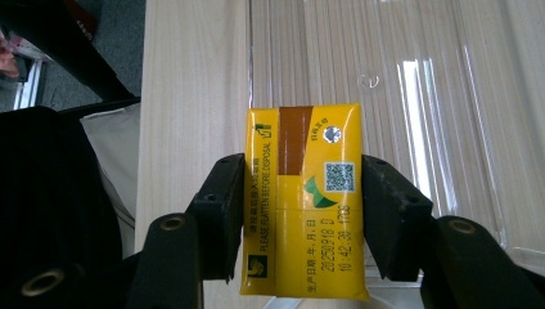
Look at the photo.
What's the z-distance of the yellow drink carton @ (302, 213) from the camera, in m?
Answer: Close to 0.080 meters.
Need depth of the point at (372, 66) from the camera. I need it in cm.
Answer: 21.8 centimeters from the camera.
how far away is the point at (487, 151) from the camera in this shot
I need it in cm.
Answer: The depth is 19.4 centimeters.
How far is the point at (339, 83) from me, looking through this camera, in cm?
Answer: 21.9 centimeters from the camera.
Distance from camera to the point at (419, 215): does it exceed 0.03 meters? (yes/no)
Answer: yes
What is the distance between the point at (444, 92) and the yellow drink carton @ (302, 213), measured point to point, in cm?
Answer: 18.5 centimeters
